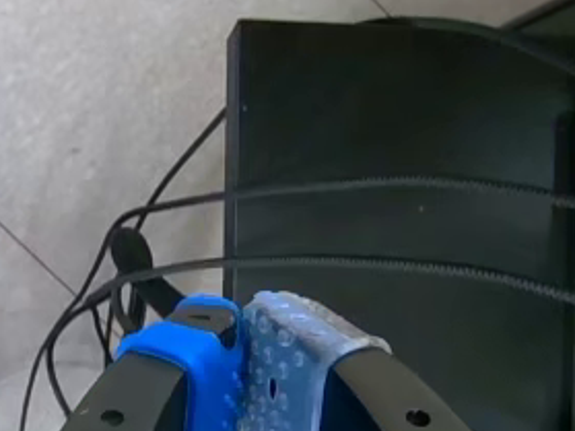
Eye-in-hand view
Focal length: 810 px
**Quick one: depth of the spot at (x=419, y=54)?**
About 38.8 centimeters from the camera.

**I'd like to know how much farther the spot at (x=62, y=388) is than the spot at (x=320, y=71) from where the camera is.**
The spot at (x=62, y=388) is farther by 42.0 centimeters.

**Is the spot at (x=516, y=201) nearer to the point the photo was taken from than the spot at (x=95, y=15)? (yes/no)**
yes

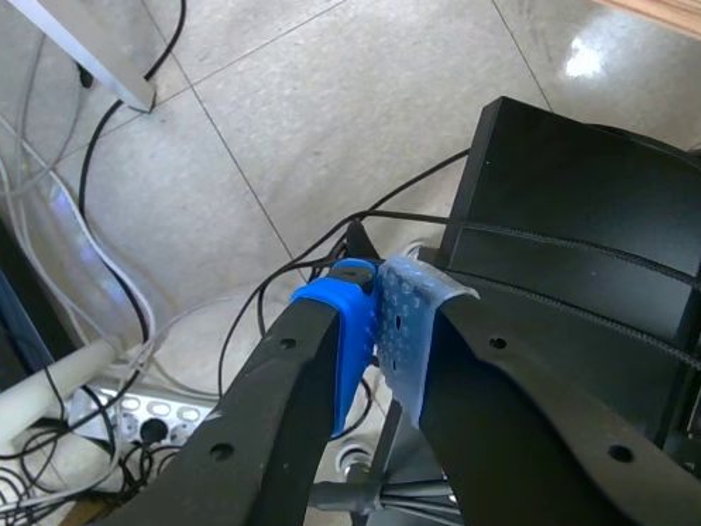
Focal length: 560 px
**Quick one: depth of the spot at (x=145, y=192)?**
About 78.1 centimeters from the camera.

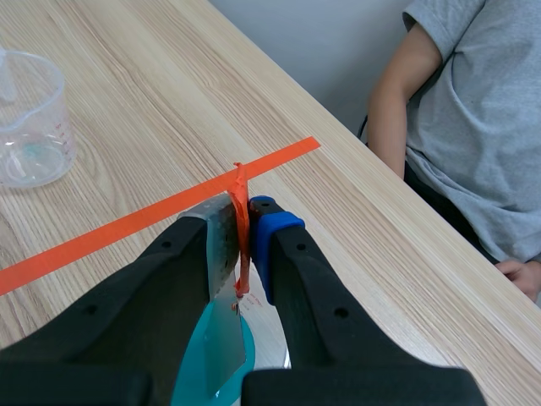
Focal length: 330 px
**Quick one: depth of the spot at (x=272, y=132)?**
About 42.3 centimeters from the camera.

